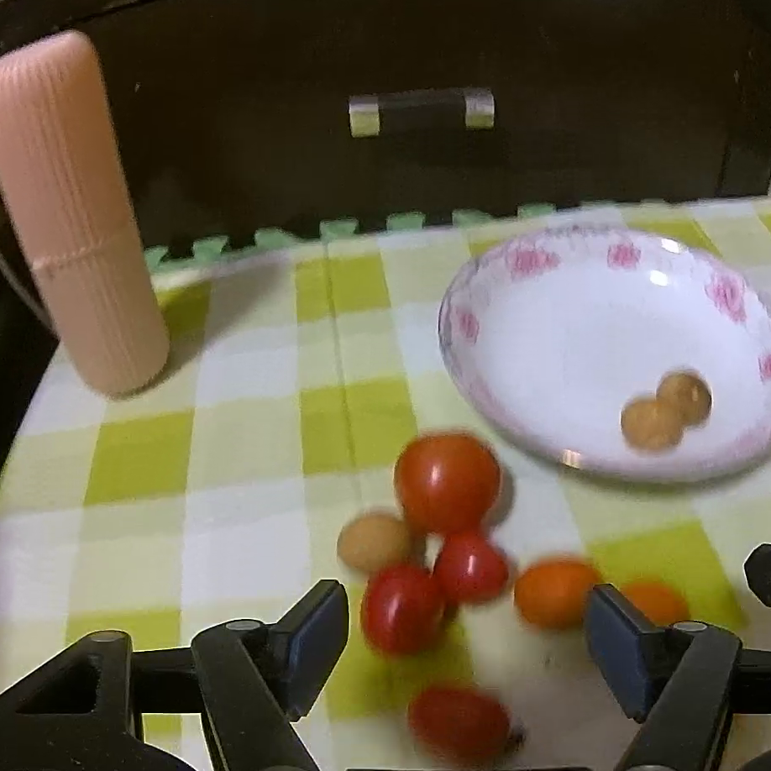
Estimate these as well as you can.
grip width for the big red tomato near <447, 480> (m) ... 0.042
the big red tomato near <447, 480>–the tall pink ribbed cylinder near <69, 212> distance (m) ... 0.203
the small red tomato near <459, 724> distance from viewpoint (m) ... 0.188
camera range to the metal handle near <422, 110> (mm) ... 347
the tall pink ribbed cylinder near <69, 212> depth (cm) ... 21.9
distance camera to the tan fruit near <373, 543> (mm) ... 232
